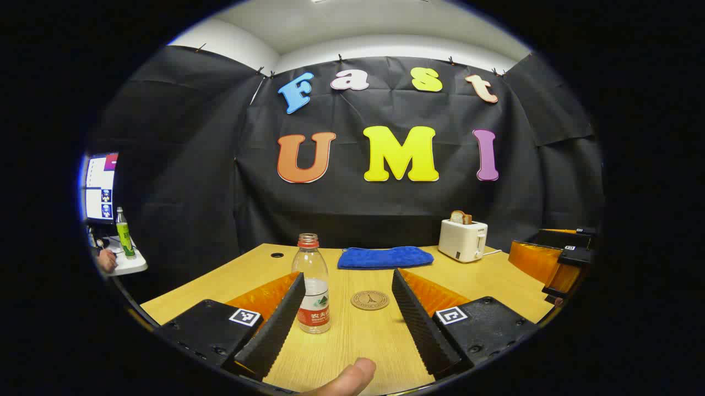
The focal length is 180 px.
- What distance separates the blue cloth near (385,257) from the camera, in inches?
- 21.3 in.
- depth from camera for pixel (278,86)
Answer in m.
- 0.779 m.
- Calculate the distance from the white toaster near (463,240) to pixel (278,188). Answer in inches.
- 30.6 in.
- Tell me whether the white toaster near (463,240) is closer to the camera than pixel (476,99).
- Yes.
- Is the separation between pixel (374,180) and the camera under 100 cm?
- Yes.
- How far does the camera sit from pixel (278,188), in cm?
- 73.2 cm.
